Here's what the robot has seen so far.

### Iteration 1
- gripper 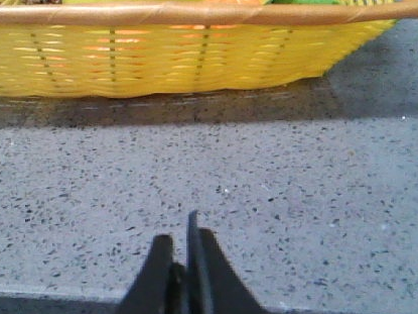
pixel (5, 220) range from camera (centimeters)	21.0
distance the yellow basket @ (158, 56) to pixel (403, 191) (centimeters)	13.5

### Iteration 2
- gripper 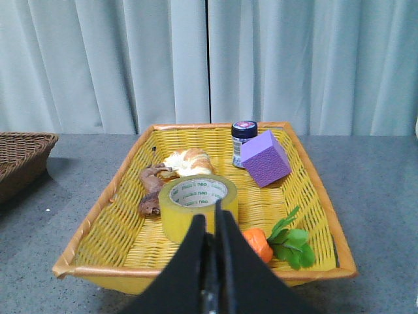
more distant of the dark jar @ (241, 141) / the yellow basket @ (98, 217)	dark jar
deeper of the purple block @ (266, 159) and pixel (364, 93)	pixel (364, 93)
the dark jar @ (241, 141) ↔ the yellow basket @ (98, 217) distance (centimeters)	28.3
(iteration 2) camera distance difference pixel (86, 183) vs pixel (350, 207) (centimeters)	10.1
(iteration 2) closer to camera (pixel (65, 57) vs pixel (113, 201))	pixel (113, 201)
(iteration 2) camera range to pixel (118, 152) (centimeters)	72.9
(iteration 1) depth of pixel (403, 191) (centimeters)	22.7
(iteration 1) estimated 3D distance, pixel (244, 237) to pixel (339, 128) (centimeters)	9.6
